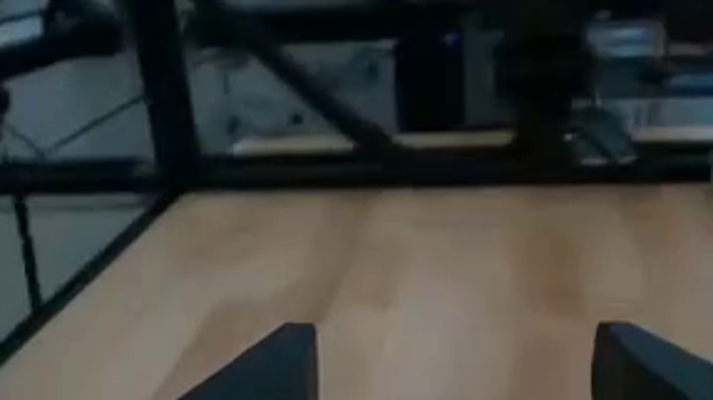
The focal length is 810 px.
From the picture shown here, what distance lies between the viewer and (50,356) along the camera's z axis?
0.548 m

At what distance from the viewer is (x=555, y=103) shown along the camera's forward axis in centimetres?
74.4

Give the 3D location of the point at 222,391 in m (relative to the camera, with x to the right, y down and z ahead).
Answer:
(-0.014, 0.019, 0.081)

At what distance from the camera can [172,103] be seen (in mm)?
810

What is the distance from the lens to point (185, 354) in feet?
1.762

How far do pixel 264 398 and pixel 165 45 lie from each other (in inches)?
29.47

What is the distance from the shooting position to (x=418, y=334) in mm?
538

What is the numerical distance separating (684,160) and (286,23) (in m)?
0.621

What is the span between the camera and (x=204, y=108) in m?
0.853

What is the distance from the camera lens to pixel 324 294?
0.605 metres

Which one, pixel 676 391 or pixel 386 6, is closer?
pixel 676 391

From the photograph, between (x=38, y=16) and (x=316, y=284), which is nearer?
(x=316, y=284)

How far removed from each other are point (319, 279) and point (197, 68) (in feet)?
1.029

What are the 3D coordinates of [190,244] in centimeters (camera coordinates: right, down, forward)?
(-14.7, 4.0, 71.5)

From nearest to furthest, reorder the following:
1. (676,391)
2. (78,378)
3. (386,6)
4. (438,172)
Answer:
(676,391) < (78,378) < (438,172) < (386,6)

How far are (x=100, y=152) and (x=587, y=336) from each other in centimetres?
60.3

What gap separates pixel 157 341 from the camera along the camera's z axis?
0.555 meters

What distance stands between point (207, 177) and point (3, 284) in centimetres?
24.6

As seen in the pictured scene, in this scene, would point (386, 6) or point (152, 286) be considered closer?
point (152, 286)

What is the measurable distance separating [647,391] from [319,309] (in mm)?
504

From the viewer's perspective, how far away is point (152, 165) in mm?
867

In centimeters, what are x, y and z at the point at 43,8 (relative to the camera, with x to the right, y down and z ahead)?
(-38.9, -23.8, 101.3)

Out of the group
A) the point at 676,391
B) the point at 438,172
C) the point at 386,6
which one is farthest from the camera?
the point at 386,6
